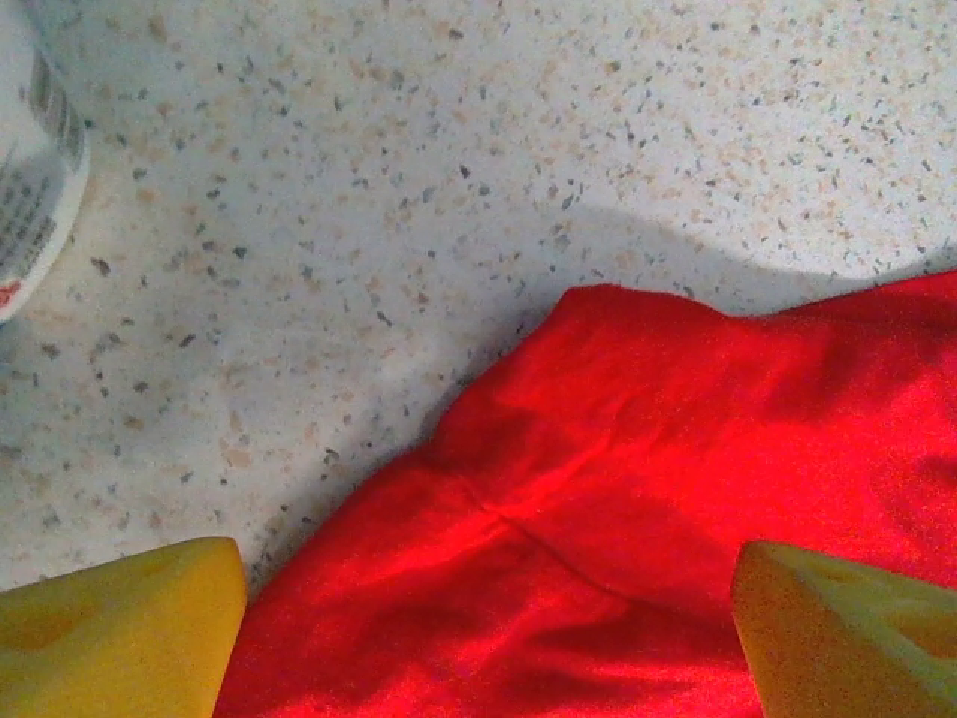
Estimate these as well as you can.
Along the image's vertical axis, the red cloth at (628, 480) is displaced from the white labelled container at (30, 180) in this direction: down.
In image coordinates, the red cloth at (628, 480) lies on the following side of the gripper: right.
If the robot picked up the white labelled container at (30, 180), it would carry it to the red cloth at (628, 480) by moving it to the right in the frame.
